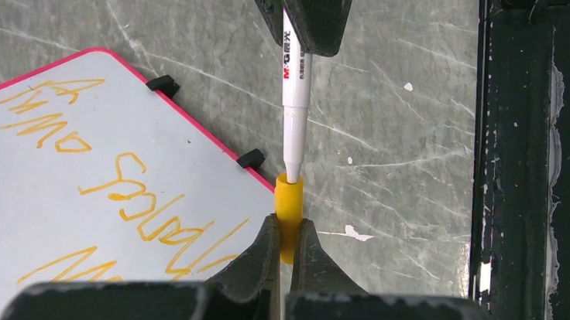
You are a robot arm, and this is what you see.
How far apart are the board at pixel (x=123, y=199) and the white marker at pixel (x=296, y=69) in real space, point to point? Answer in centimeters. 28.7 centimeters.
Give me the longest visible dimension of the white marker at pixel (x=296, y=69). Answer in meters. 0.051 meters.
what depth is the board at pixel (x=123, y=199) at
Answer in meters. 0.329 meters.
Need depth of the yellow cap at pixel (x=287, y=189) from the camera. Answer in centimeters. 13.1 centimeters.
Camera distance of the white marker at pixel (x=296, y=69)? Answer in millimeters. 110 millimeters.
